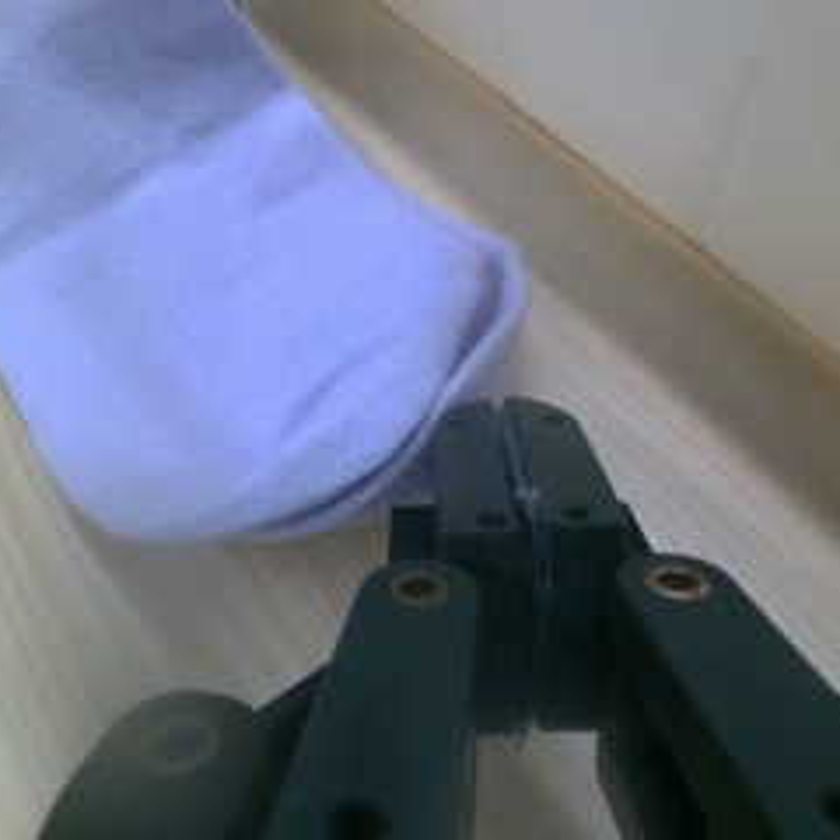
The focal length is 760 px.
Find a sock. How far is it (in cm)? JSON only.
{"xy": [239, 316], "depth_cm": 13.2}
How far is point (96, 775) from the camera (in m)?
0.052
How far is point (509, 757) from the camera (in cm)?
10.3
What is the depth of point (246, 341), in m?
0.129
